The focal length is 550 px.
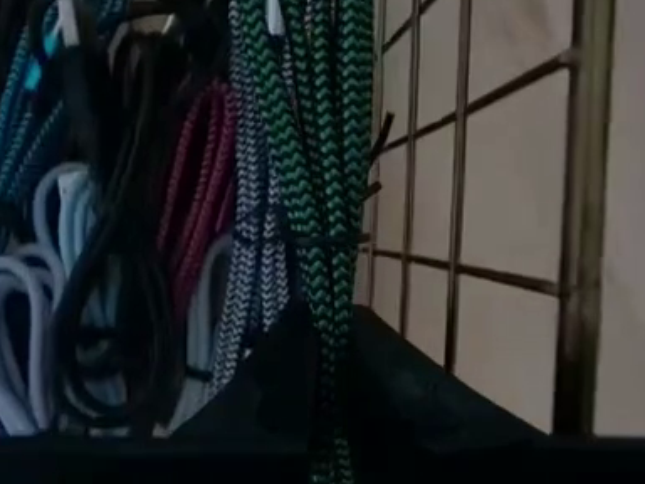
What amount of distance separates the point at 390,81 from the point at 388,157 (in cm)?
2.6

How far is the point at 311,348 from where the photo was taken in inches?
3.29

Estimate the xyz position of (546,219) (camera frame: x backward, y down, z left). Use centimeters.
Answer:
(-18.8, -0.8, -7.5)

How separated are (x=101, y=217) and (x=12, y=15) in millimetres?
78

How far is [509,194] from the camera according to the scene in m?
0.189

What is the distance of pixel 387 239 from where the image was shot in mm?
190

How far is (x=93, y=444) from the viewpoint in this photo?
0.113ft

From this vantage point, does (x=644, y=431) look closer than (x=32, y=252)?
No

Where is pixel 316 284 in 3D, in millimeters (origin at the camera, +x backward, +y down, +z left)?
(-98, 8, 1)

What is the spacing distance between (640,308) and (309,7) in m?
0.152

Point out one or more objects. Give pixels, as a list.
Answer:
- green cable (323,205)

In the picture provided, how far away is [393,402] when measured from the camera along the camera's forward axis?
0.070 meters

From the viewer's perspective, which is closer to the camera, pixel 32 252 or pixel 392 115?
pixel 32 252

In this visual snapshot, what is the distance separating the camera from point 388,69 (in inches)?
7.50

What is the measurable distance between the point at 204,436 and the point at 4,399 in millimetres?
119

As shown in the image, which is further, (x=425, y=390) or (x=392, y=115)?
(x=392, y=115)

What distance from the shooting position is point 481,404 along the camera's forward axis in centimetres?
6.8

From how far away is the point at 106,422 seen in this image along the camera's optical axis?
151 mm
